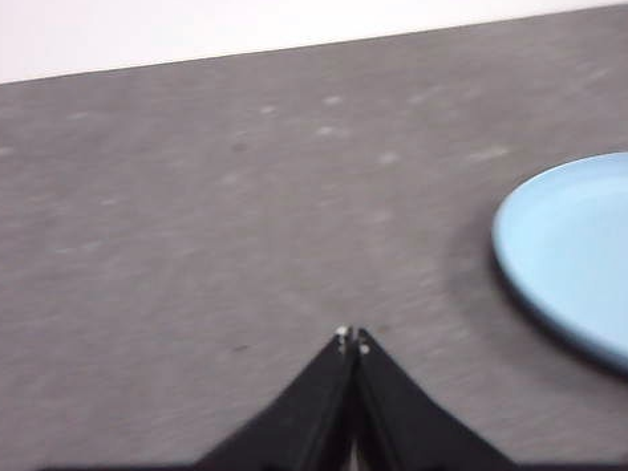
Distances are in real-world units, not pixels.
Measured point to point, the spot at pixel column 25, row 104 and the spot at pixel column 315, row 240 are 43.0cm apart.
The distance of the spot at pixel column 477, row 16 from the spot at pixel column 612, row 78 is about 24.7cm.
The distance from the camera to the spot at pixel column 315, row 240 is 38.1cm.
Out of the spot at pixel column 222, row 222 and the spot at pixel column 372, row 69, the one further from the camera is the spot at pixel column 372, row 69.
